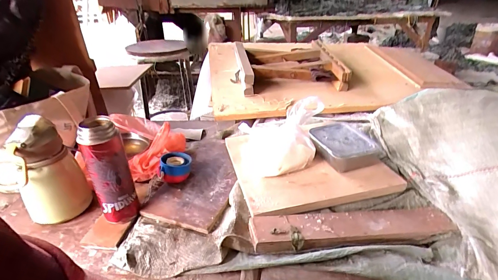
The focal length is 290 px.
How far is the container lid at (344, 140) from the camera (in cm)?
61.7
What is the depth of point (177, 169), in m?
0.613
